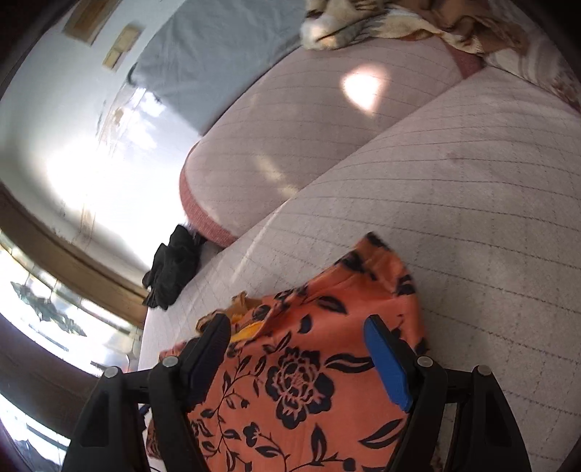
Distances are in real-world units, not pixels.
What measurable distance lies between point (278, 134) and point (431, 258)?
1.103 ft

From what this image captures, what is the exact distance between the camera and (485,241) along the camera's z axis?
0.140m

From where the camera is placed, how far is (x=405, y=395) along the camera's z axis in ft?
0.200

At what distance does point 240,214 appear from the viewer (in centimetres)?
48.6

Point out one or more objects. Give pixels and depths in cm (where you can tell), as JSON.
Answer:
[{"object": "crumpled black garment", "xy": [170, 268], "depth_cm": 53.4}, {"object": "tiger-striped blanket", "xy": [363, 21]}]

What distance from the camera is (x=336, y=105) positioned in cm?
32.4

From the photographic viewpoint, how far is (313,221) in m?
0.326

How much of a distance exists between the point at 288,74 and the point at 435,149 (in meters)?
0.291

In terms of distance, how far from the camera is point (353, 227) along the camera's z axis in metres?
0.263

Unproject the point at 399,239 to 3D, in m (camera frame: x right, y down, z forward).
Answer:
(0.106, -0.016, 0.209)

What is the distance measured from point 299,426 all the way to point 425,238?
20.5 cm

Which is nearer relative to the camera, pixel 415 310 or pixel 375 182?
pixel 415 310

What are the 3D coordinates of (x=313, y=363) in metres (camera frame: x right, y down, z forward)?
(0.016, 0.092, 0.176)

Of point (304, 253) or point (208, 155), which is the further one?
point (208, 155)

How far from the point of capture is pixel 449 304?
0.478 ft

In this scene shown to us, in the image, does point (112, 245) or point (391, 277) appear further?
point (112, 245)

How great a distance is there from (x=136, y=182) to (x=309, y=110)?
2.559 feet

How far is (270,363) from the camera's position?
0.209 m
